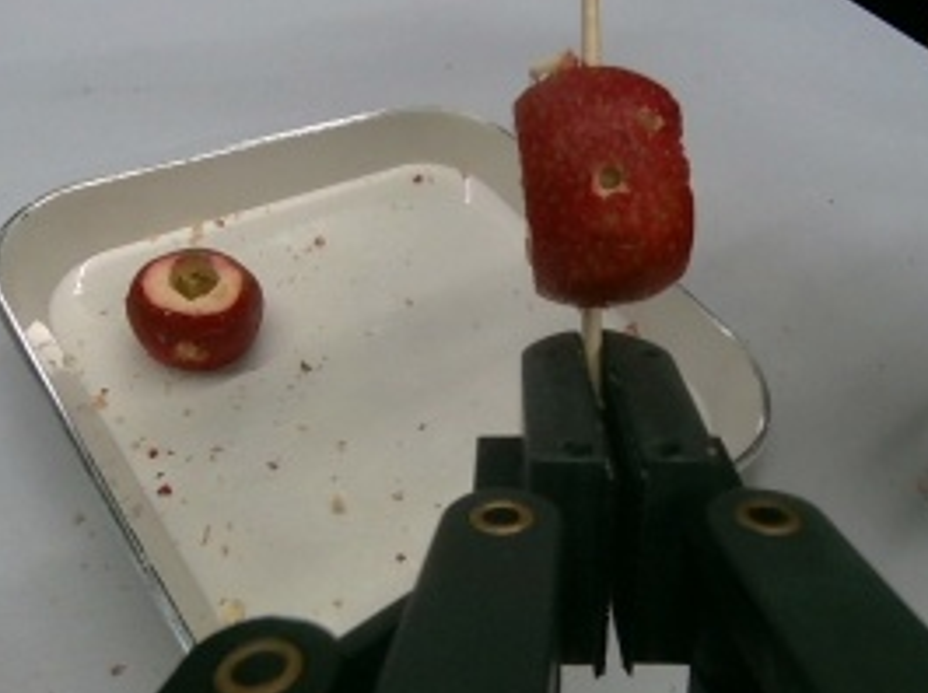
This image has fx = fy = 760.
<question>Give the depth of the red fruit at (194, 306) relative to the camera. (in cm) Answer in JSON.</question>
<answer>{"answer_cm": 16.9}</answer>
<question>Grasp planning: width of the red fruit at (194, 306) in cm? Answer in JSON.</question>
<answer>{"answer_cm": 2.8}</answer>
<question>For this image, determine the depth of the tray. (in cm) Answer in JSON.</question>
<answer>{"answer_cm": 16.8}</answer>
